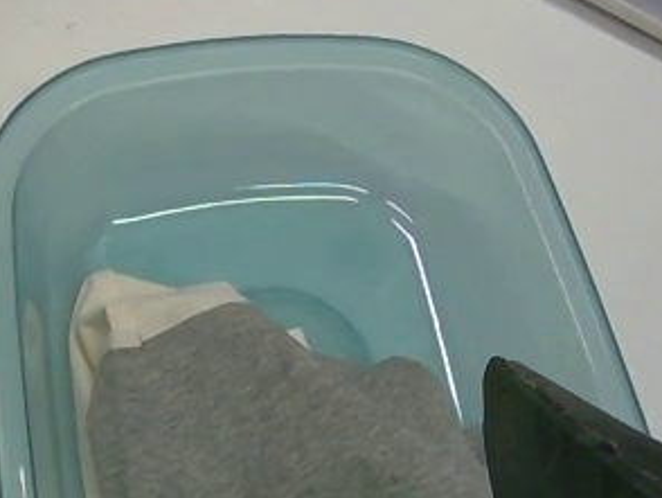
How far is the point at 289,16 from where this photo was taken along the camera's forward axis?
0.53m

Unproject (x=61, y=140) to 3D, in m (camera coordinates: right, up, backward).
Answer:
(-0.116, 0.047, -0.376)

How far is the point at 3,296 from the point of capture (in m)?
0.33

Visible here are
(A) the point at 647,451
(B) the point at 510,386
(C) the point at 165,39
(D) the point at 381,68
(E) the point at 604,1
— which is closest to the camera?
(A) the point at 647,451

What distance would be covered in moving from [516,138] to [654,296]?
0.17m

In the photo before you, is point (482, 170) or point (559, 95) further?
point (559, 95)

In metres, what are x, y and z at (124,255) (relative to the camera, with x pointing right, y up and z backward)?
(-0.099, -0.003, -0.421)

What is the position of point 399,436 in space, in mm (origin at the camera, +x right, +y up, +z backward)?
(25, -71, -338)

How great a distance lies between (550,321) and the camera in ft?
1.32

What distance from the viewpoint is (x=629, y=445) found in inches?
4.12

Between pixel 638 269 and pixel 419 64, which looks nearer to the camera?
pixel 419 64

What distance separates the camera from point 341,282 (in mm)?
450

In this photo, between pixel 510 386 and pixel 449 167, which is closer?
pixel 510 386

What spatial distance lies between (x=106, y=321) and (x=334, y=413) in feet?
0.36

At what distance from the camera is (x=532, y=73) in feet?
1.88

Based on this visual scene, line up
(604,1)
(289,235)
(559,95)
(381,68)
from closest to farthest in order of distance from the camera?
(381,68), (289,235), (559,95), (604,1)

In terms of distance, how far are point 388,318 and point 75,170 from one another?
16.9 cm

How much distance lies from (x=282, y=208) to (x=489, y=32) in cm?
21.2

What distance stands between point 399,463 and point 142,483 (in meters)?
0.10

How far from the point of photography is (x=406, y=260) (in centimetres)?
45.8

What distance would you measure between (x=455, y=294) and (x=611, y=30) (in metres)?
0.27

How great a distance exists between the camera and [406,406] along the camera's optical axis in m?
0.35

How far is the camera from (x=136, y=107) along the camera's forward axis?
1.290ft
